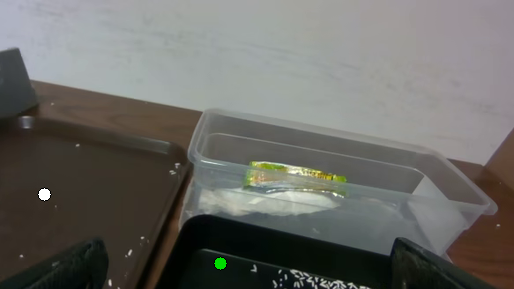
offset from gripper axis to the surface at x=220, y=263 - Left: 1 inch, down: 6 inches.
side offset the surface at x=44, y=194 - Left: 9 inches.
